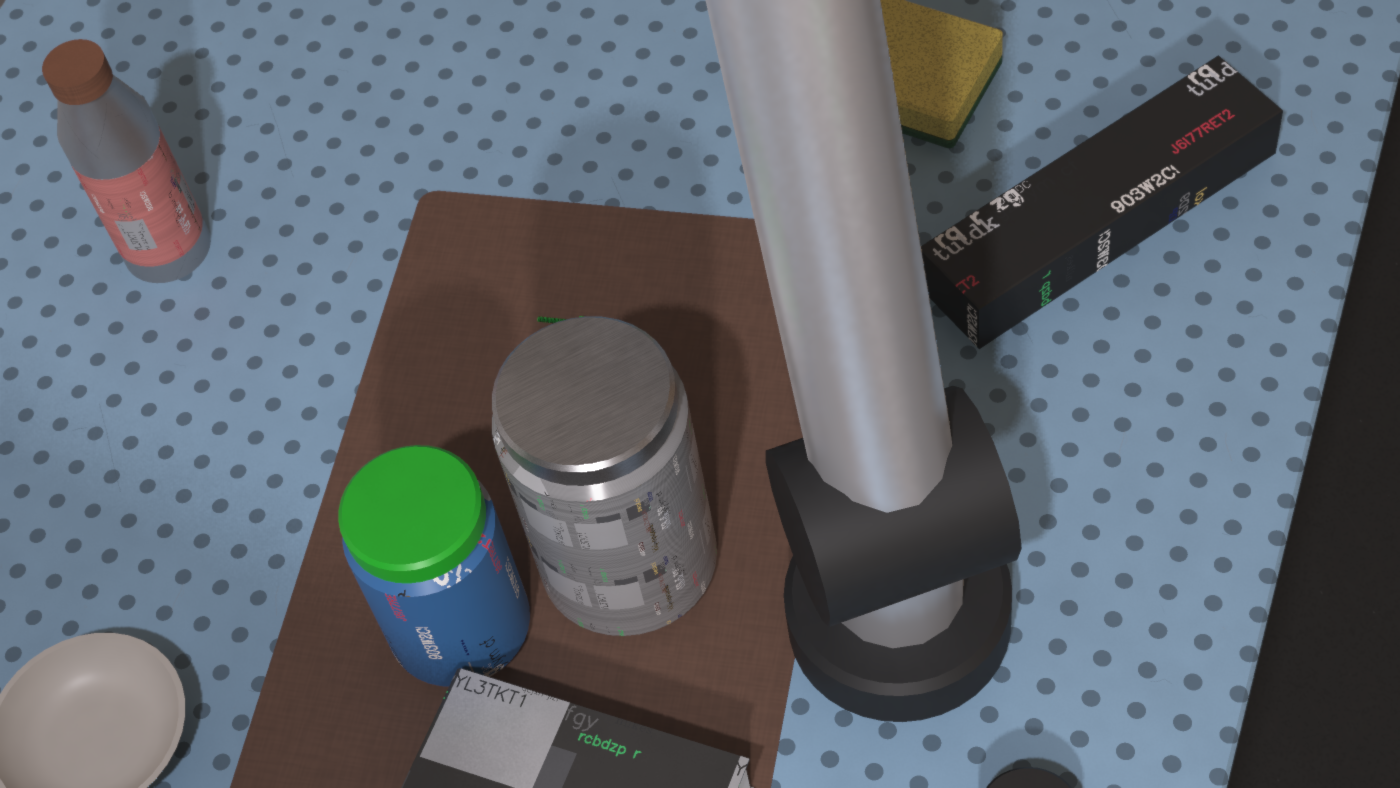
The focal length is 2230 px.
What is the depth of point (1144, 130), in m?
1.11
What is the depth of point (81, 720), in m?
1.03
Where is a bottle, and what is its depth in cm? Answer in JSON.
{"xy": [125, 165], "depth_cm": 108.8}
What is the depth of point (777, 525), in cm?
104.7
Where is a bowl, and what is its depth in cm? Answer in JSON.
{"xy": [90, 715], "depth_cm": 102.7}
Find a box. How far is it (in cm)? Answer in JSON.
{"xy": [1099, 200], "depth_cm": 108.6}
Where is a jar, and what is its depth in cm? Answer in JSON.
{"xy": [605, 474], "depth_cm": 90.6}
